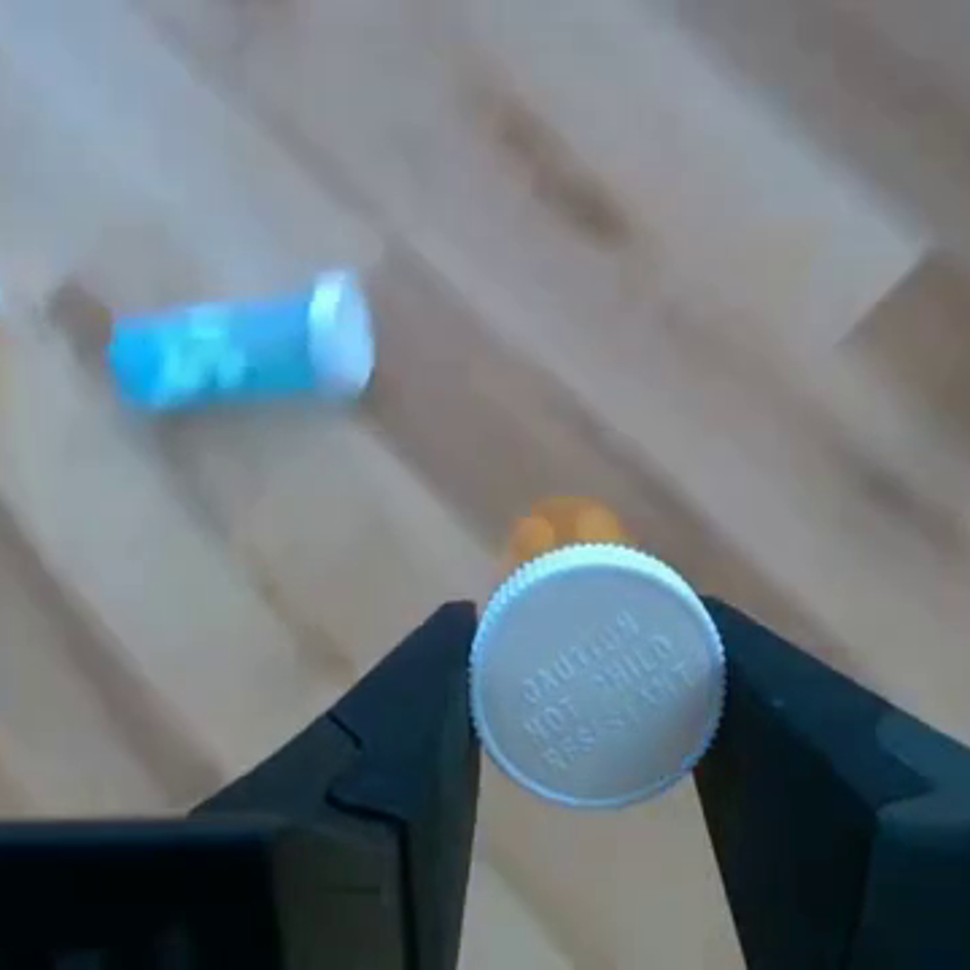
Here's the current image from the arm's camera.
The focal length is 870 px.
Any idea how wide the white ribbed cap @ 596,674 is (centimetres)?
2.6 centimeters.

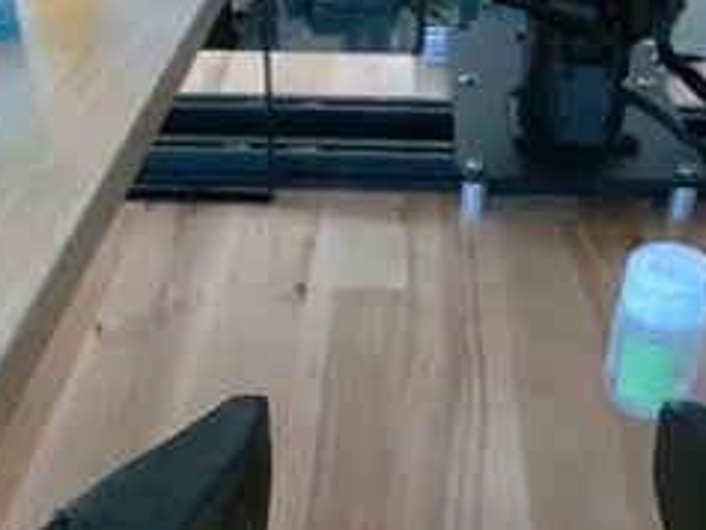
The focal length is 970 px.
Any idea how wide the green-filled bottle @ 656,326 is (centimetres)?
3.1 centimeters.

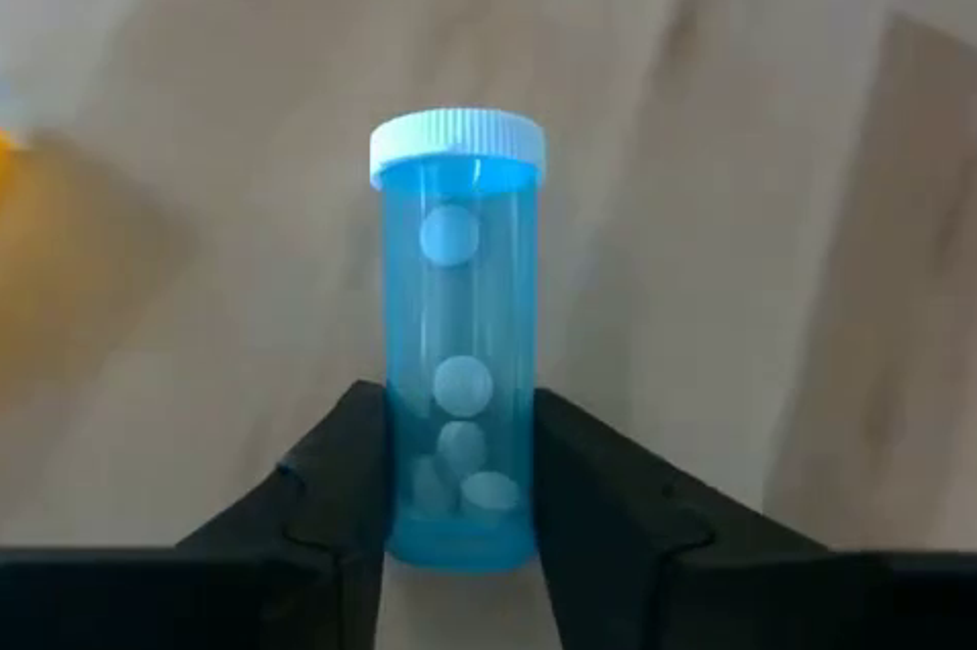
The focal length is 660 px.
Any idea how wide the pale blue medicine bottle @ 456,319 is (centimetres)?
2.1 centimeters.

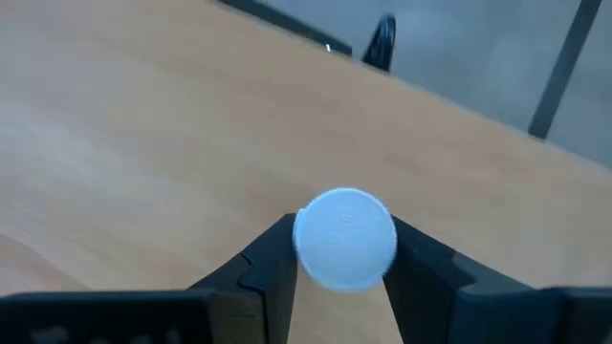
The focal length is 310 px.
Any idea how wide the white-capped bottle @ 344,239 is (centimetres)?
2.7 centimeters.

